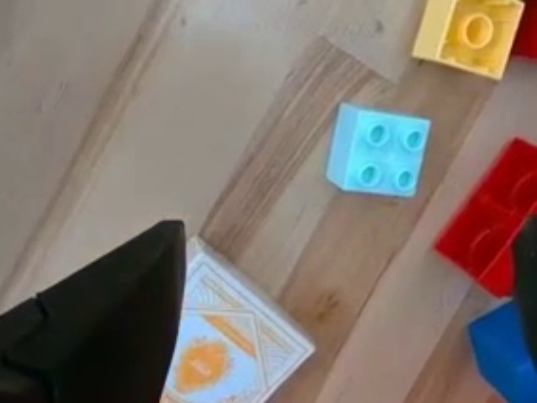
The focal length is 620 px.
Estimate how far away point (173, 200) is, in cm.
23.6
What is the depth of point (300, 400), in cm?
27.4
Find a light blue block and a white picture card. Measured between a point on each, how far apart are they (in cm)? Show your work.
Light blue block: at (380, 149), depth ≈ 23.8 cm
White picture card: at (221, 369), depth ≈ 23.5 cm
Offset across the image ≈ 10.4 cm
Depth offset = 23.8 - 23.5 = 0.3 cm
Total distance = √(offset across the image² + depth offset²) = √(10.4² + 0.3²) = 10.4 cm
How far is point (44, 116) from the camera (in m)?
0.21
